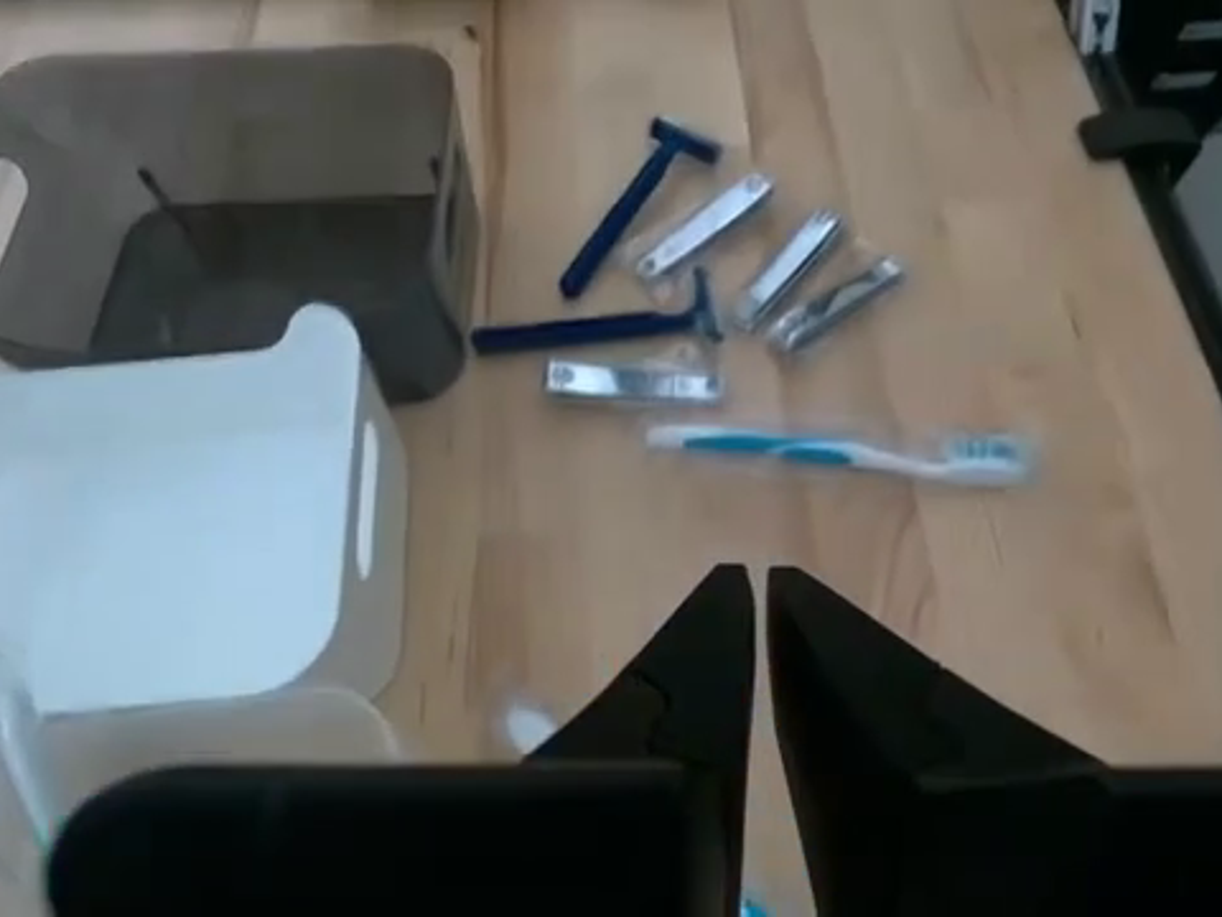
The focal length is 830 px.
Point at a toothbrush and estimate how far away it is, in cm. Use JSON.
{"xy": [989, 459], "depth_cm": 34.5}
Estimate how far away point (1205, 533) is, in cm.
33.2
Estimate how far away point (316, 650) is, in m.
0.24
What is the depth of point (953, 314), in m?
0.38
